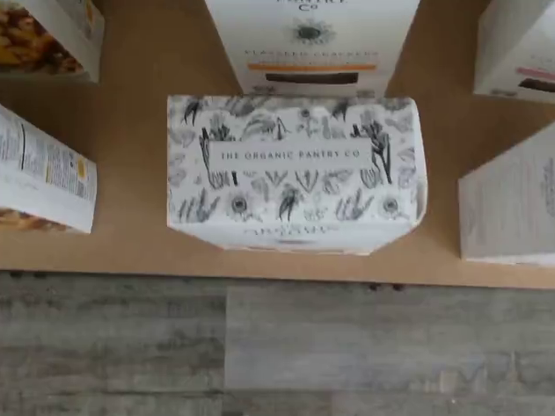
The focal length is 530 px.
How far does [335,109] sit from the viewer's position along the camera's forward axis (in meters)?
0.25

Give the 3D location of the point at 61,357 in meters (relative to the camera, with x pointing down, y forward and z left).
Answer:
(0.139, 0.496, 0.201)

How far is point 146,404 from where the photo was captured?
1.591ft

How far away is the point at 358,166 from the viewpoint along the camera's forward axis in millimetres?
245

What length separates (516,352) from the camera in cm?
47.5

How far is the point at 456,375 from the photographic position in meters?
0.47

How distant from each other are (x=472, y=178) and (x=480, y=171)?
17 millimetres

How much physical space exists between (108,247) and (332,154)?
0.26 meters

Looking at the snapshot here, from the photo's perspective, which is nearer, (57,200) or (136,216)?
(57,200)

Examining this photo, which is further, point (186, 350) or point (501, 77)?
point (186, 350)

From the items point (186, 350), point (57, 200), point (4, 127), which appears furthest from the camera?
point (186, 350)

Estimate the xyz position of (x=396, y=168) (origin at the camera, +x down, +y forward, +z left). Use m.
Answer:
(-0.018, 0.243, -0.055)

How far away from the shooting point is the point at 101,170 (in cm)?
44.3

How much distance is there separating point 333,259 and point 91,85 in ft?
0.82

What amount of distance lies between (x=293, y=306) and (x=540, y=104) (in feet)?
0.90

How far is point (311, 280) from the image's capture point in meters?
0.49

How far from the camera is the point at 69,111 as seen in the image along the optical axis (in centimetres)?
45.2

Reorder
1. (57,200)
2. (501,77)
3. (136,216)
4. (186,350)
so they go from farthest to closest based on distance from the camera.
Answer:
1. (186,350)
2. (136,216)
3. (501,77)
4. (57,200)

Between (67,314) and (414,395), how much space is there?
0.33m

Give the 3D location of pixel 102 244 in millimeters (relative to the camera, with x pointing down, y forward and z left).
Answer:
(29, 435, 142)

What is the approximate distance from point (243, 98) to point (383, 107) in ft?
0.22

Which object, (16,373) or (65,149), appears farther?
(16,373)

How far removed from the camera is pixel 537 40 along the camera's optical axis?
13.15 inches
